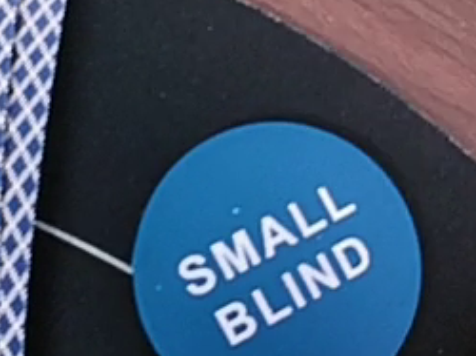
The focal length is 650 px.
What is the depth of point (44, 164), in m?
0.103
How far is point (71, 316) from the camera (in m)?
0.100
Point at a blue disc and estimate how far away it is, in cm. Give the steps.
Location: (277, 263)
Edge pixels: (134, 270), (419, 270)
Apparent span = 419 - 134 = 285 px
Real span ≈ 4.8 cm
Depth = focal length × real span / apparent span = 650 × 4.8 / 285 = 10.9 cm
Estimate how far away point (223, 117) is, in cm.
11.0
